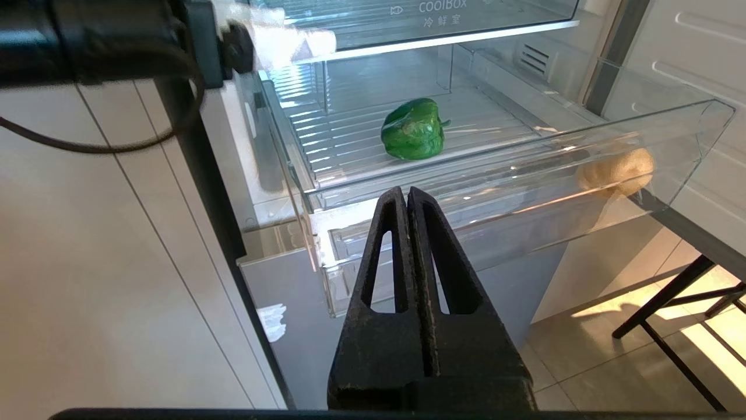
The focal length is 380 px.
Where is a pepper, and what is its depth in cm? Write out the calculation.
Pixel: (412, 137)
Edge pixels: (406, 158), (423, 98)
Span in pixels = sqrt((423 - 406)^2 + (158 - 98)^2) = 62 px
True span ≈ 8.5 cm
Depth = focal length * true span / span in pixels = 380 * 8.5 / 62 = 52.1 cm
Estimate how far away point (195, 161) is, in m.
0.487
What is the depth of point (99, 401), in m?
0.688
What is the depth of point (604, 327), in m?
1.273
